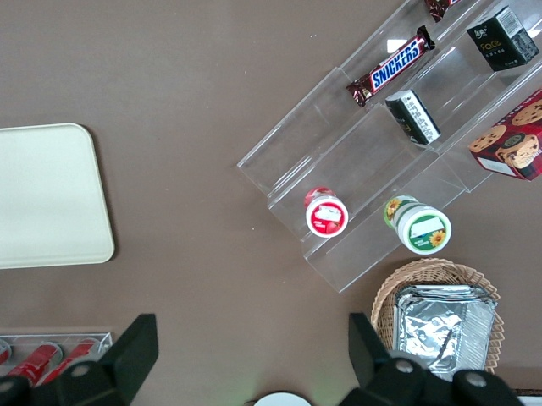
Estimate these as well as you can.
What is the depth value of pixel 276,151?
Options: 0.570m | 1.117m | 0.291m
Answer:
0.570m
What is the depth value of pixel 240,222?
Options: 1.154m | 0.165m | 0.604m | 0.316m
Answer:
0.604m
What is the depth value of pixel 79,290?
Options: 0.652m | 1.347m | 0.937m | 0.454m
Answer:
0.652m
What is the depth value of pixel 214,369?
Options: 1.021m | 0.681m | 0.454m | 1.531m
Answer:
0.681m
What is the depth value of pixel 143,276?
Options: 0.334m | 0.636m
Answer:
0.636m
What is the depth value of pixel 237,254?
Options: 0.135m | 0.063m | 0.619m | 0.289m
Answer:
0.619m
